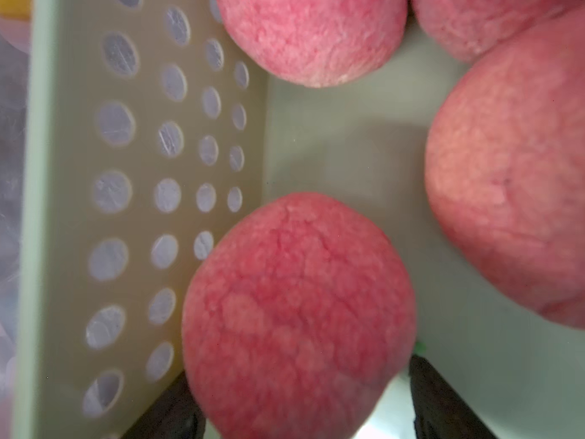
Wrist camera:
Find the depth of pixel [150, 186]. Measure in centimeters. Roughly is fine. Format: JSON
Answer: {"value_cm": 8}
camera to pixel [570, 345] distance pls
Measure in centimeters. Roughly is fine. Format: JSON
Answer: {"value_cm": 9}
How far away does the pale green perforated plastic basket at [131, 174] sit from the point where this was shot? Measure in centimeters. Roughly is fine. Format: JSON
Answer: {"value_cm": 7}
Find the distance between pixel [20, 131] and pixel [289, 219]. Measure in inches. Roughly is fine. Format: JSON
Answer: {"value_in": 9}
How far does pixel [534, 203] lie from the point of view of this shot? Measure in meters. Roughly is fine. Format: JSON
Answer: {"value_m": 0.05}
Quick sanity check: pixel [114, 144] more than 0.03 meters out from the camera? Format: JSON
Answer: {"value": true}
